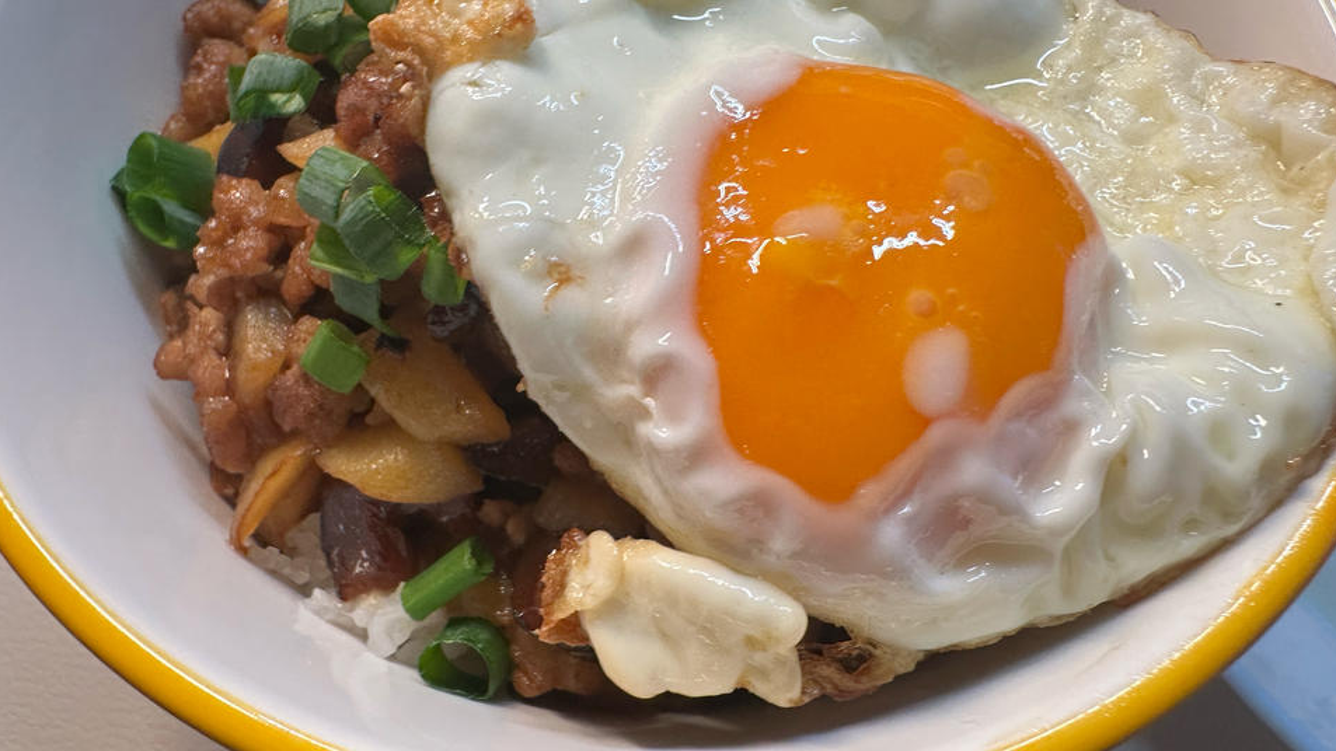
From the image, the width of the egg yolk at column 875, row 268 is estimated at 3.9cm.
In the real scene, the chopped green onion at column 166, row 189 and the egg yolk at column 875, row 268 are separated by 8.0cm, point to point.
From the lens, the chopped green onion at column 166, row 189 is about 17.8cm away.
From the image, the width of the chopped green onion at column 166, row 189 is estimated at 1.0cm.
